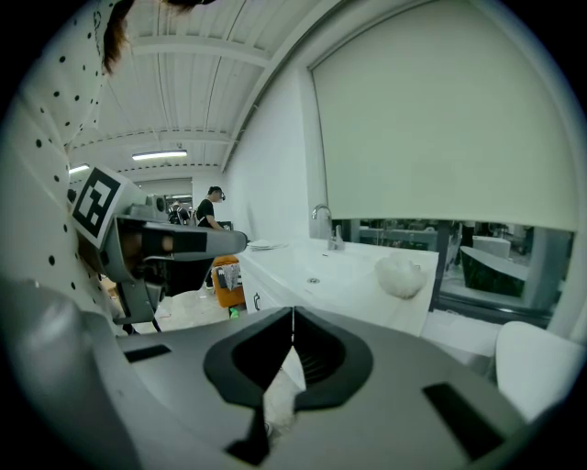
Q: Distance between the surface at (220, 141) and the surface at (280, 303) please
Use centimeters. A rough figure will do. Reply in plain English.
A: About 323 cm, straight-line.
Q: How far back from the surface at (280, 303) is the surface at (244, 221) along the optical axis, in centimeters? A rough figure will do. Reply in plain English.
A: 196 cm.
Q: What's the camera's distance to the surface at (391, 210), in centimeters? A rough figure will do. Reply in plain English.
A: Depth: 67 cm.
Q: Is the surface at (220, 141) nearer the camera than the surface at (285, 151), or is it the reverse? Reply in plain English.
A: The surface at (285, 151), I think.
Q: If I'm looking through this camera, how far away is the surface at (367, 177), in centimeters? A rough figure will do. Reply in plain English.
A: It's roughly 76 cm from the lens.
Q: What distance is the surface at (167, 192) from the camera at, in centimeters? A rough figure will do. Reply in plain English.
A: Approximately 338 cm.
